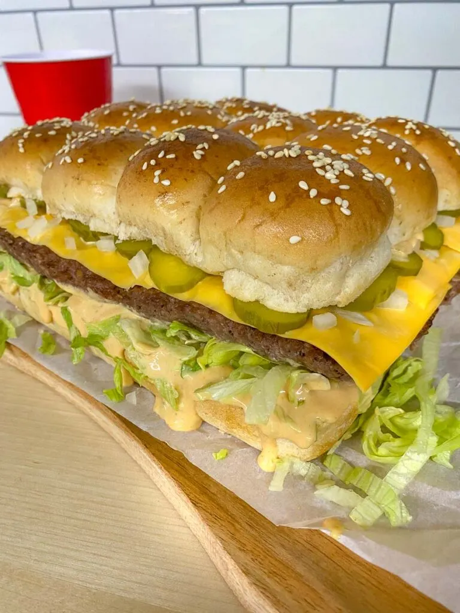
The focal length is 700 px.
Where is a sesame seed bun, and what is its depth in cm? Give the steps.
Pixel: (296, 230)
Edge pixels: (200, 231), (387, 226)
Span in the image = sqrt((387 - 200)^2 + (231 - 226)^2) = 187 px
Real span: about 6.2 cm
Depth = focal length * real span / span in the image = 700 * 6.2 / 187 = 23.2 cm
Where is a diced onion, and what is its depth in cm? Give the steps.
Pixel: (354, 316)
Edge pixels: (335, 310), (373, 324)
Span in the image = sqrt((373 - 335)^2 + (324 - 310)^2) = 40 px
Real span: about 1.4 cm
Depth = focal length * real span / span in the image = 700 * 1.4 / 40 = 24.5 cm
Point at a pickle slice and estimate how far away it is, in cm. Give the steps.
Pixel: (268, 317)
Edge pixels: (235, 309), (303, 325)
Span in the image = sqrt((303 - 235)^2 + (325 - 309)^2) = 70 px
Real span: about 2.3 cm
Depth = focal length * real span / span in the image = 700 * 2.3 / 70 = 23.0 cm
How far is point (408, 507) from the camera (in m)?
0.233
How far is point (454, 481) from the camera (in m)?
0.240
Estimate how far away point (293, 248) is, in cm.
22.1
